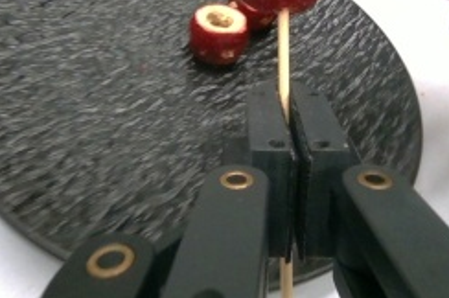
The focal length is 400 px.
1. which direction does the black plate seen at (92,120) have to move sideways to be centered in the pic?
right
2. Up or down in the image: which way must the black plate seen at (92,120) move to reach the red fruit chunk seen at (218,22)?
up
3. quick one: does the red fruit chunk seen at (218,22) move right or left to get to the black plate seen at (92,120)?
left
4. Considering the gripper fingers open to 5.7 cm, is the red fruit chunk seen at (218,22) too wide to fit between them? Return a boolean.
false
